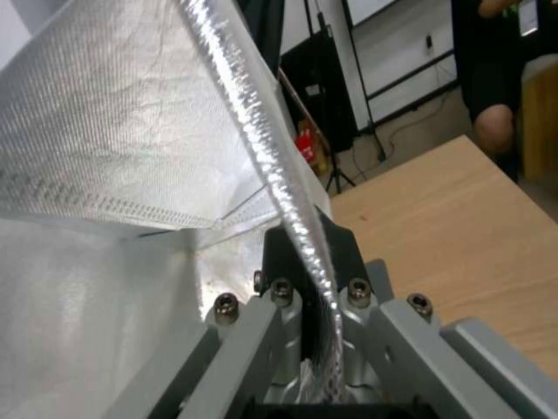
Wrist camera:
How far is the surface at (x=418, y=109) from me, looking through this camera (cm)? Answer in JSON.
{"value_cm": 260.1}
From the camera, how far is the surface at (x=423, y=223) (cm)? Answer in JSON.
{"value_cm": 53.5}
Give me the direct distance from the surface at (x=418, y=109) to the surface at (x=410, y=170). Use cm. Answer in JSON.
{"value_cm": 224.8}
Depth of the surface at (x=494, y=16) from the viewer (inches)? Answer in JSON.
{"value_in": 49.7}
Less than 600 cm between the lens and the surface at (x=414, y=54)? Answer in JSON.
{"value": true}
